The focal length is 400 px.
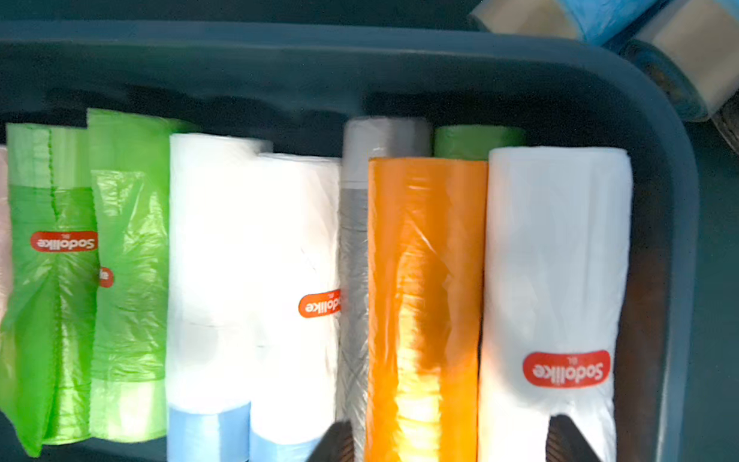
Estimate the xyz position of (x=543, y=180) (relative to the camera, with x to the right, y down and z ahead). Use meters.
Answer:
(0.054, -0.015, 0.116)

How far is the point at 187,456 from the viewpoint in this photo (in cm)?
20.5

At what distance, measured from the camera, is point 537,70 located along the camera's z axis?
13.4 cm

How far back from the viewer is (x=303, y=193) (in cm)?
18.2

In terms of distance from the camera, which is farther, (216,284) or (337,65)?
(216,284)

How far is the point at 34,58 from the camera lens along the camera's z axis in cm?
19.7

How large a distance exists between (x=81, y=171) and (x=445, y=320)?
0.182 meters

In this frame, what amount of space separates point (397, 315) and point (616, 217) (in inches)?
2.99

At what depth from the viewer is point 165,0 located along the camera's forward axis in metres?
0.239

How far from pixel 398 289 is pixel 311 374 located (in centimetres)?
7.5

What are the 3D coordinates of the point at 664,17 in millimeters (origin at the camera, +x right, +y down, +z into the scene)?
(120, -81, 145)

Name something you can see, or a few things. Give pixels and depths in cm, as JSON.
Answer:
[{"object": "white roll", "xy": [551, 265], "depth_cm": 11.6}, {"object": "orange roll", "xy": [424, 316], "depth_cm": 13.5}]

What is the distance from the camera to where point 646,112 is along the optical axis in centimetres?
11.7

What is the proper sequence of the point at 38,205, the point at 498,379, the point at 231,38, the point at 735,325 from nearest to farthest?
the point at 498,379 → the point at 231,38 → the point at 735,325 → the point at 38,205

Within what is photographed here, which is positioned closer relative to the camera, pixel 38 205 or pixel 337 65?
pixel 337 65

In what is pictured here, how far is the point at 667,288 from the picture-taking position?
4.80 inches

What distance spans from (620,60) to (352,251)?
0.405ft

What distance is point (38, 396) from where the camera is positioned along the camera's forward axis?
0.219 m
